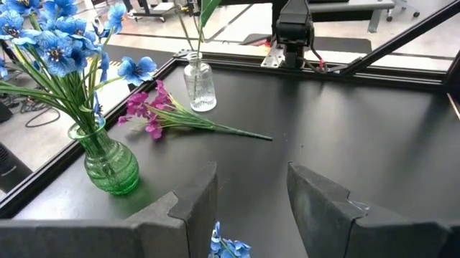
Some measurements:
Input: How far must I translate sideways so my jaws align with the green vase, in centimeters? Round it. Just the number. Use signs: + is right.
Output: -19
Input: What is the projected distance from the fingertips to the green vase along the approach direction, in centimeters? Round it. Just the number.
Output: 22
